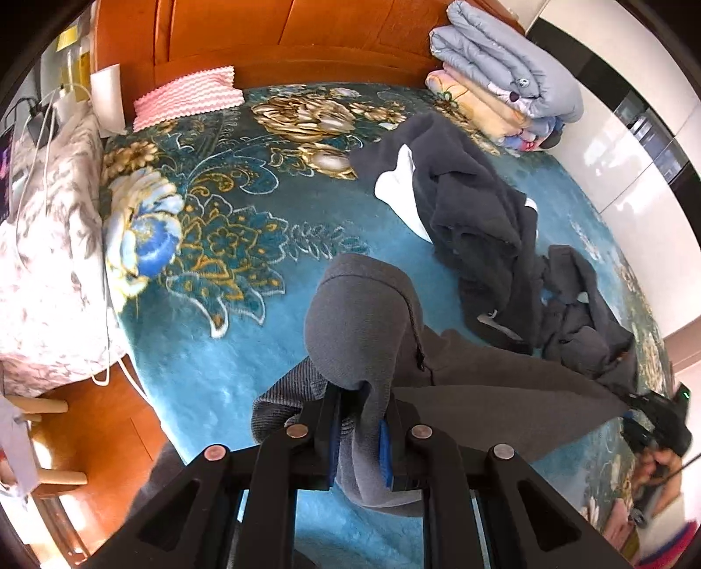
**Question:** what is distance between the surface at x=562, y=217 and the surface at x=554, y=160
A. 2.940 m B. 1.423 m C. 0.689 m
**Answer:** C

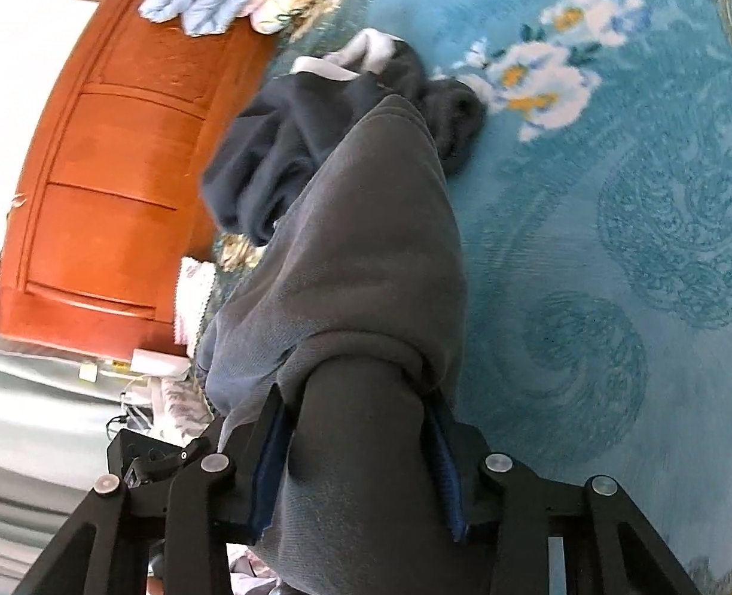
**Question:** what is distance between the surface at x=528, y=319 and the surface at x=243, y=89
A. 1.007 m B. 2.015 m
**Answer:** A

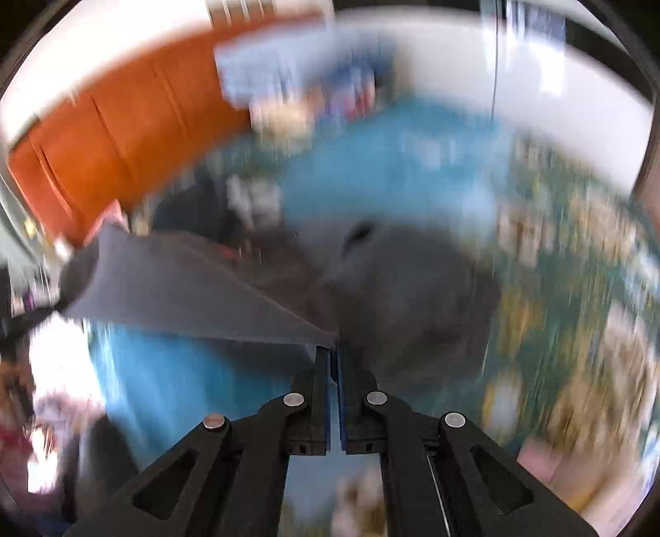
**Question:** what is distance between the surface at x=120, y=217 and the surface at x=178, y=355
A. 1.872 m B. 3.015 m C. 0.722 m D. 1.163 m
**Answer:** C

